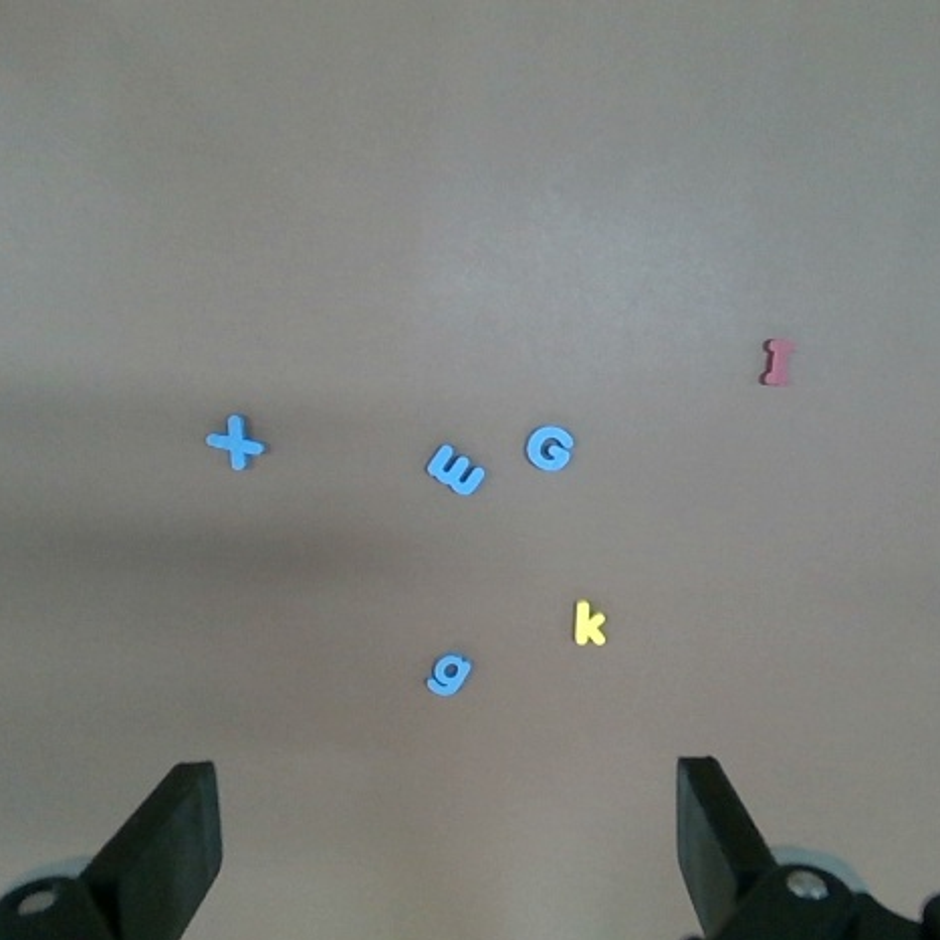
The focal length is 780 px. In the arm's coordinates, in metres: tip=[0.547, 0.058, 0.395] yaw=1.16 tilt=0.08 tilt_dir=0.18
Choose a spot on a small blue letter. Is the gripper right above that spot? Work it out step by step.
Small blue letter: pixel (551, 442)
Spot straight below the gripper: (453, 471)
Gap right in the picture ≈ 0.069 m
Gap up in the picture ≈ 0.018 m
Picture right, in the arm's axes = (cos(yaw), sin(yaw)) = (cos(1.16), sin(1.16)) = (0.399, 0.917)
Picture up, in the arm's axes = (-sin(yaw), cos(yaw)) = (-0.917, 0.399)
Move = gap right × picture right + gap up × picture up = 0.069 × (0.399, 0.917) + 0.018 × (-0.917, 0.399) = (0.011, 0.070) m
New position = tip + move = (0.547, 0.058) + (0.011, 0.070) = (0.558, 0.128) m
Distance to move = √(0.011² + 0.070²) = 0.071 m
Lined up (within 0.02 m)? 0.071 ≥ 0.02, so no
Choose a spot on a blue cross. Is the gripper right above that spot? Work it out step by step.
Blue cross: pixel (235, 442)
Spot straight below the gripper: (453, 471)
Gap right in the picture ≈ -0.147 m
Gap up in the picture ≈ 0.023 m
Picture right, in the arm's axes = (cos(yaw), sin(yaw)) = (cos(1.16), sin(1.16)) = (0.399, 0.917)
Picture up, in the arm's axes = (-sin(yaw), cos(yaw)) = (-0.917, 0.399)
Move = gap right × picture right + gap up × picture up = -0.147 × (0.399, 0.917) + 0.023 × (-0.917, 0.399) = (-0.080, -0.126) m
New position = tip + move = (0.547, 0.058) + (-0.080, -0.126) = (0.467, -0.068) m
Distance to move = √((-0.080)² + (-0.126)²) = 0.149 m
Lined up (within 0.02 m)? 0.149 ≥ 0.02, so no
